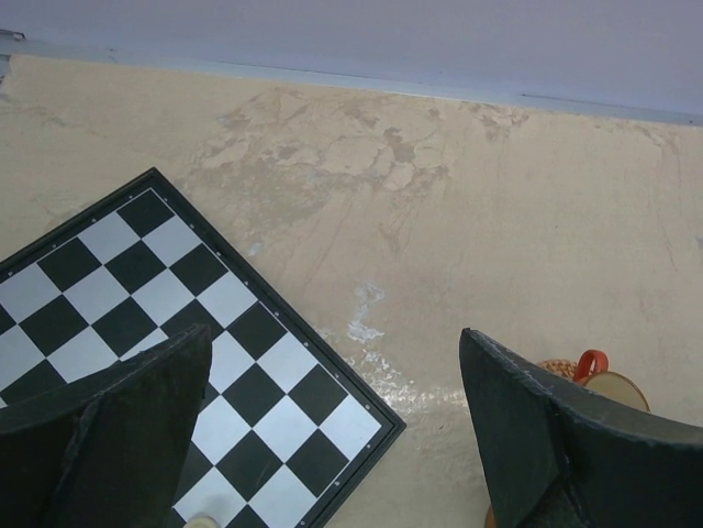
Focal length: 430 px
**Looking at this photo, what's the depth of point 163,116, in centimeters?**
I'd say 43.1 centimeters.

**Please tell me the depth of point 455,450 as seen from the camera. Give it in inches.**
The camera is 14.3 inches from point 455,450.

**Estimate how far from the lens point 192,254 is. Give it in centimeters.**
About 36.1 centimeters from the camera.

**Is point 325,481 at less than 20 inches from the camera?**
Yes.

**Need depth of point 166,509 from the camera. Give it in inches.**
Around 4.4 inches.

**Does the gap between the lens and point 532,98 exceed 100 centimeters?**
No.

